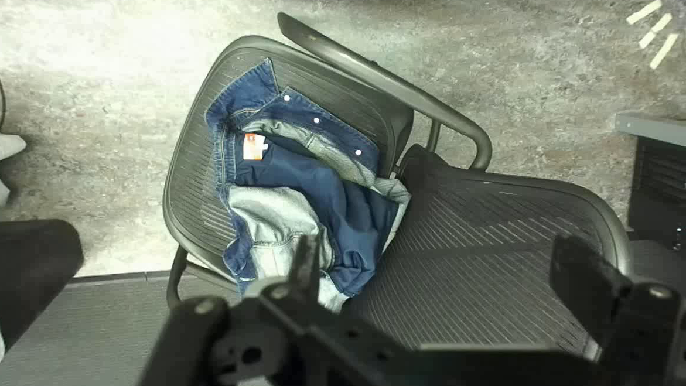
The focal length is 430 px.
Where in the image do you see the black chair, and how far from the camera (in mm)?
(483, 275), 606 mm

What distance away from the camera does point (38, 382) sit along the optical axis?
1.563m

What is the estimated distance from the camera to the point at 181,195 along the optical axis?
0.937 metres

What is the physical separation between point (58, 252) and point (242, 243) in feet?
2.973

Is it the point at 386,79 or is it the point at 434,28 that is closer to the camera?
the point at 386,79

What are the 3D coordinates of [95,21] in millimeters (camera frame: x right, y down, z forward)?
(-705, -489, 1242)

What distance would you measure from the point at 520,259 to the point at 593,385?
525mm

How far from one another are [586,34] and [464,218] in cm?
100.8

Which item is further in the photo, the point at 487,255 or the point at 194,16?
the point at 194,16

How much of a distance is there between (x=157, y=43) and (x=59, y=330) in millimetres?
1035

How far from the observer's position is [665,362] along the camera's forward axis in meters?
0.082

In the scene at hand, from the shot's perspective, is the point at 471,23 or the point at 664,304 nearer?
the point at 664,304

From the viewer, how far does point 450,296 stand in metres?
0.646

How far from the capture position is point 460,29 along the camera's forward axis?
4.229 feet

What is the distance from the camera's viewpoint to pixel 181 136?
0.927 meters

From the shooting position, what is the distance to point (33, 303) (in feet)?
3.983

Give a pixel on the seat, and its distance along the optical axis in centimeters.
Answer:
(190, 175), 93.1 centimeters

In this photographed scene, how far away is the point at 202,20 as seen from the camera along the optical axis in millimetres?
1248

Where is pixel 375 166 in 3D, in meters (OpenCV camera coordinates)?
(0.067, -0.055, 0.871)
